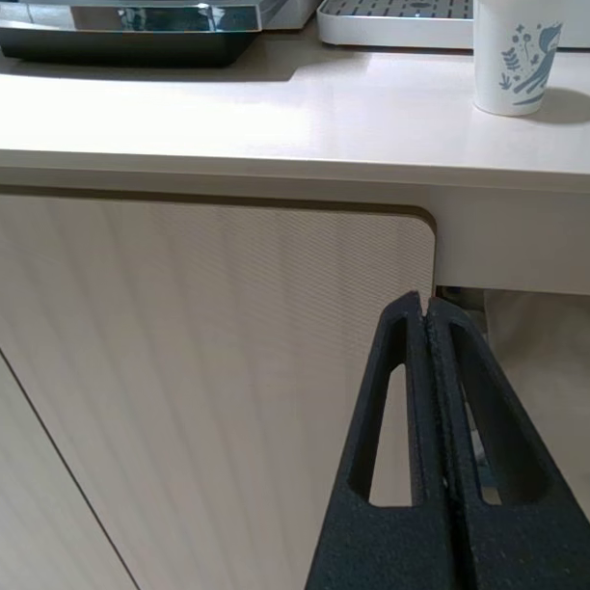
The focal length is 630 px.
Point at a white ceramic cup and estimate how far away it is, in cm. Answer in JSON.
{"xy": [521, 18], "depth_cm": 42.9}
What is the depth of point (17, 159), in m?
0.459
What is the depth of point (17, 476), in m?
0.761
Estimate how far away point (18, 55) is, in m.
0.586
